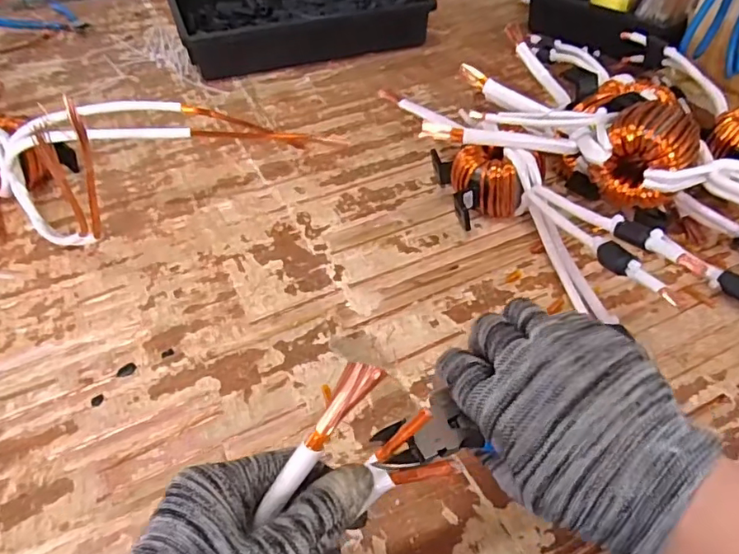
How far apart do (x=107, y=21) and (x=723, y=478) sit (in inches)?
42.74

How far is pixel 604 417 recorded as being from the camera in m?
0.203

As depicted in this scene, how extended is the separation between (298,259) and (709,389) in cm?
34.8

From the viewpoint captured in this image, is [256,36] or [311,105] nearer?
[311,105]

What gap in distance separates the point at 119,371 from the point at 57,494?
96 mm

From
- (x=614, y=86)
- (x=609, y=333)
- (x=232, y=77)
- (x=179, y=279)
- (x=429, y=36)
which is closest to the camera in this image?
(x=609, y=333)

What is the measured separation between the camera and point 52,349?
16.53 inches

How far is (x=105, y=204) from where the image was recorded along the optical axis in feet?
1.823

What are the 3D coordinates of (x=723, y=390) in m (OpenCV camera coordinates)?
(0.255, 0.082, 0.362)

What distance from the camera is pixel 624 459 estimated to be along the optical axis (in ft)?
0.650

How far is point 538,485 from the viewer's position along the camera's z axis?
8.02 inches

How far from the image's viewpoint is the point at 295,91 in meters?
0.747

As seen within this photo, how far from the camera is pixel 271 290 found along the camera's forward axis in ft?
1.516

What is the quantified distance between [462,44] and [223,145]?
0.427m

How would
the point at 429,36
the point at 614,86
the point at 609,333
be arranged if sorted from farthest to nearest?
the point at 429,36 > the point at 614,86 > the point at 609,333

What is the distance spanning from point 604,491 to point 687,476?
0.101ft

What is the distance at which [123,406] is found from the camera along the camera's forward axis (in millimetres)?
377

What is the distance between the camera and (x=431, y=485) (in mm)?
322

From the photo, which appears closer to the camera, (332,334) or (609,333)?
(609,333)

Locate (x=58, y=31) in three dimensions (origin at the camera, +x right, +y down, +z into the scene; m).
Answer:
(-0.507, -0.397, 0.924)

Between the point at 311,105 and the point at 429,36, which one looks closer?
the point at 311,105

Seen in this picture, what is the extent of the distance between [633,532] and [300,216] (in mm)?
415

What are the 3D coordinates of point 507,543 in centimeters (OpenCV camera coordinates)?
(8.1, 15.7, 29.4)
